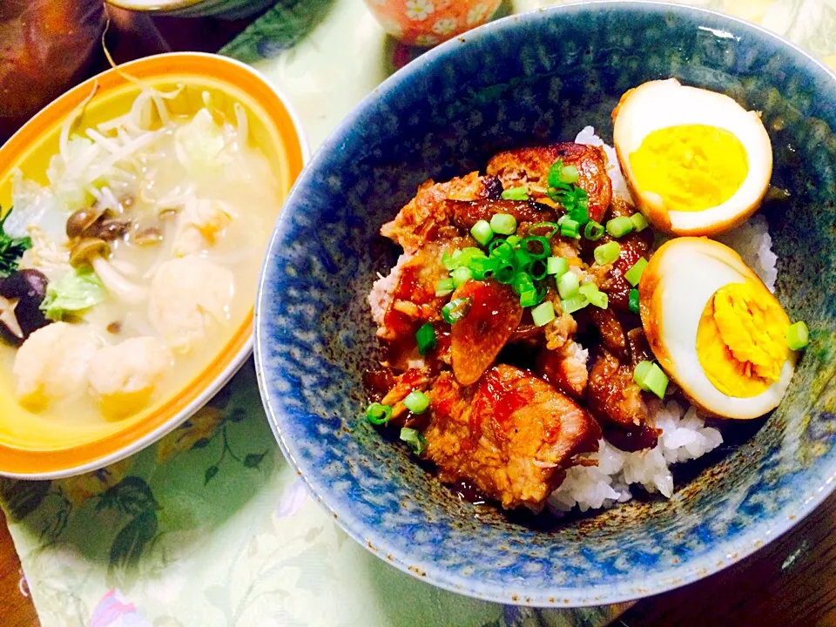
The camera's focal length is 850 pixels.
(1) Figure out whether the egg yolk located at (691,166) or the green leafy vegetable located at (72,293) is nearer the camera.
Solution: The egg yolk.
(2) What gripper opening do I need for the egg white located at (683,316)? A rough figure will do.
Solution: 34 mm.
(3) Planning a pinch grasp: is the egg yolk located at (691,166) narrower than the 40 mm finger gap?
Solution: Yes.
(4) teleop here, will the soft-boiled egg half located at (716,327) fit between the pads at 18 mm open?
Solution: No.
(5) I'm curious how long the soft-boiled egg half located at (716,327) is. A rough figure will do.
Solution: 54 mm.
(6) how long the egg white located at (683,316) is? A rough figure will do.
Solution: 51 mm.
